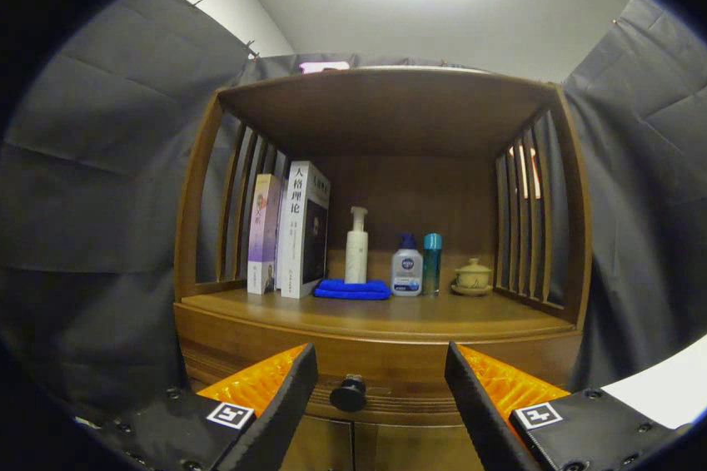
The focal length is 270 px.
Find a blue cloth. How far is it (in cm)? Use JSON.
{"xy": [371, 290], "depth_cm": 53.7}
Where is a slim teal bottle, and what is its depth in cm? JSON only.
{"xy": [431, 261], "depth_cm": 61.6}
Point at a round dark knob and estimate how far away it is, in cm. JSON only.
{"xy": [350, 394], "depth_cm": 24.4}
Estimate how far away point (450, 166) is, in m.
0.724
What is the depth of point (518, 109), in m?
0.403
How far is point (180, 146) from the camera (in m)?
0.814
